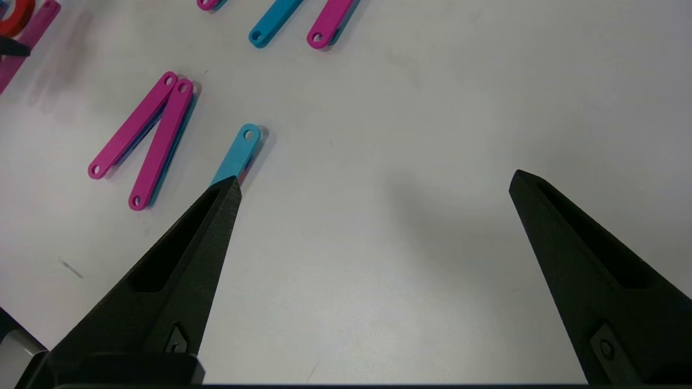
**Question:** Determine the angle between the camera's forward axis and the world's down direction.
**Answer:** about 20 degrees

